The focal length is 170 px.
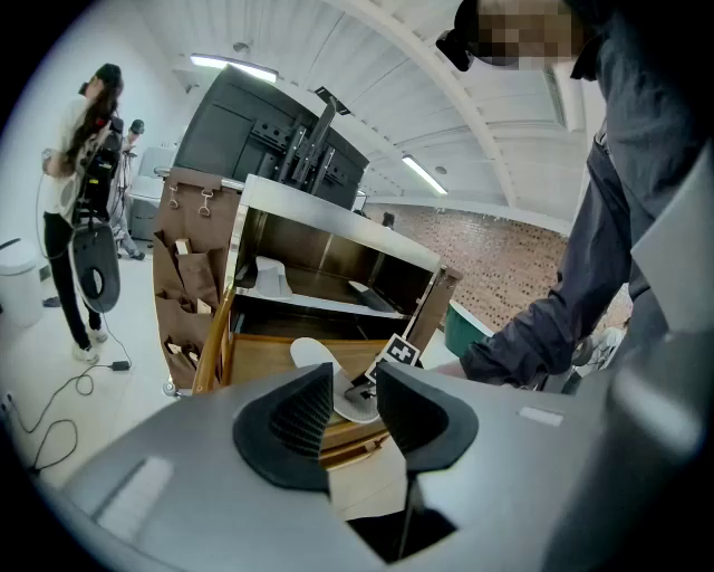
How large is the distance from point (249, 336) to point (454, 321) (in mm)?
2576

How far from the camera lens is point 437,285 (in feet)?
2.502

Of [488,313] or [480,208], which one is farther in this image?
[480,208]

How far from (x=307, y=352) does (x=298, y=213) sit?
0.387 meters

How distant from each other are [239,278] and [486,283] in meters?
3.480

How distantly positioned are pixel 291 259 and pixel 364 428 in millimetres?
827

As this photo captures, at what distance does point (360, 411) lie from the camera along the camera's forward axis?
1.101 feet

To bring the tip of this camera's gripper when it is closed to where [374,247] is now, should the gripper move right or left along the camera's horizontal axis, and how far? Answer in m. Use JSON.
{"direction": "right", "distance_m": 0.046}

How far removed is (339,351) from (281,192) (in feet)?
1.674

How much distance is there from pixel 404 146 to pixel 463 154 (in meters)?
1.168

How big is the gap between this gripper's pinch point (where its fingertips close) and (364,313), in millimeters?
552

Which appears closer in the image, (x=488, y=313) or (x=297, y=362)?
(x=297, y=362)

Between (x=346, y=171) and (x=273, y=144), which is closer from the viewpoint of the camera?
(x=273, y=144)

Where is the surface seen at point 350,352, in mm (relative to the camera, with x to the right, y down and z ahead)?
(-25, 240, 570)

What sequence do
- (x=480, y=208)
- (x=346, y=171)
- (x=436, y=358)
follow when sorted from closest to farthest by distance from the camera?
(x=346, y=171), (x=436, y=358), (x=480, y=208)

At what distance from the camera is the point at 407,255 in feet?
2.013

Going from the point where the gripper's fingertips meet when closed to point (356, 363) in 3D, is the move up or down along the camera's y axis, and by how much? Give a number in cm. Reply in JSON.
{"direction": "down", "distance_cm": 20.9}

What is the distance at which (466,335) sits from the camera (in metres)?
2.029

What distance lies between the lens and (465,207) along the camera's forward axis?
10.408 feet

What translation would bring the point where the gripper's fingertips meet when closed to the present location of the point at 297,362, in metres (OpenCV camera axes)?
(-0.174, 0.160, 0.312)

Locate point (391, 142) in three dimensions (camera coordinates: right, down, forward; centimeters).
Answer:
(66.9, -288.1, 277.8)

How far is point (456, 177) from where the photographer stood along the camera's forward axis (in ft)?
9.105

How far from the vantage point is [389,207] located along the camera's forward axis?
4.974m

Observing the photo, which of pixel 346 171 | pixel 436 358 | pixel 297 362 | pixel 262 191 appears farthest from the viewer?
pixel 436 358

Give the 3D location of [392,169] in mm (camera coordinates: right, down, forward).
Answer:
(841, -2843, 3628)

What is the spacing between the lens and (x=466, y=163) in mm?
2302

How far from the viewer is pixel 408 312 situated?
78.9 centimetres
